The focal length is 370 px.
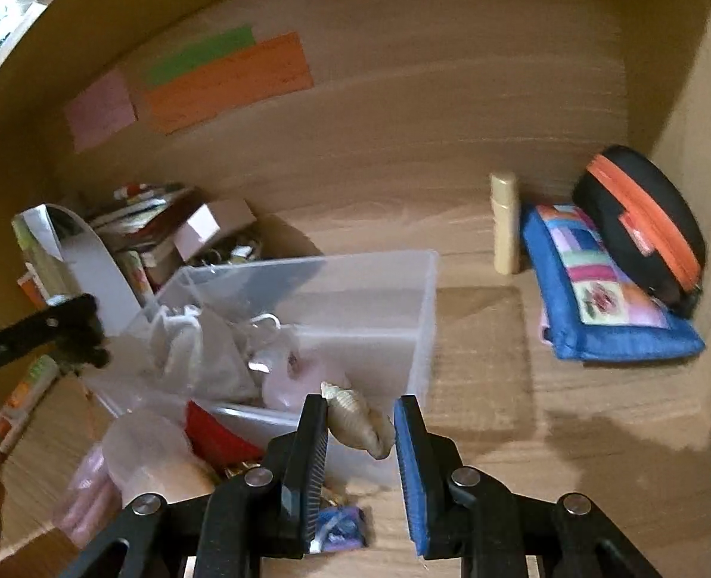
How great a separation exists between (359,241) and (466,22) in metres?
0.268

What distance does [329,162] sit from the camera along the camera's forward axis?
379 mm

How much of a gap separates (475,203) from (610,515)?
0.313 metres

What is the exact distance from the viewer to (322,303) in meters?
0.332

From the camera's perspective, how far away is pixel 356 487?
0.206 metres

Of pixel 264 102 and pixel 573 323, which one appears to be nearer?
pixel 573 323

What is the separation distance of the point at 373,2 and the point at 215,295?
1.087ft

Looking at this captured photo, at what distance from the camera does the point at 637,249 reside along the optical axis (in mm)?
194

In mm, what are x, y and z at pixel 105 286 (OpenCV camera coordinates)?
(-307, -9, 378)

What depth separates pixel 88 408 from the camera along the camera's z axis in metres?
0.320

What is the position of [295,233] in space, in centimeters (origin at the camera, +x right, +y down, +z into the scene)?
(-7.1, -6.6, 43.5)

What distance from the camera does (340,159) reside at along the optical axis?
0.374 meters

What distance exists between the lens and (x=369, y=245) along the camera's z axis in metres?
0.423

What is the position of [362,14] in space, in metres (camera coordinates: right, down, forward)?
(0.006, -0.262, 0.279)

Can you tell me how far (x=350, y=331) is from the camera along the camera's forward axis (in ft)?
1.101

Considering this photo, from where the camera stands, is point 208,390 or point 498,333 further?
point 498,333

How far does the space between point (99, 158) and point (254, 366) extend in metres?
0.398

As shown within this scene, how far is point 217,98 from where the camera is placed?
353 millimetres

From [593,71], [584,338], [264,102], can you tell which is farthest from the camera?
[264,102]

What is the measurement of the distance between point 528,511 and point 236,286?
12.70 inches

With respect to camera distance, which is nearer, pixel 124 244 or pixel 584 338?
pixel 584 338

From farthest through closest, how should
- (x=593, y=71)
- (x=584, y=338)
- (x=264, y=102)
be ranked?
(x=264, y=102) > (x=593, y=71) > (x=584, y=338)

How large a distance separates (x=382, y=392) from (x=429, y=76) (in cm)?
28.6
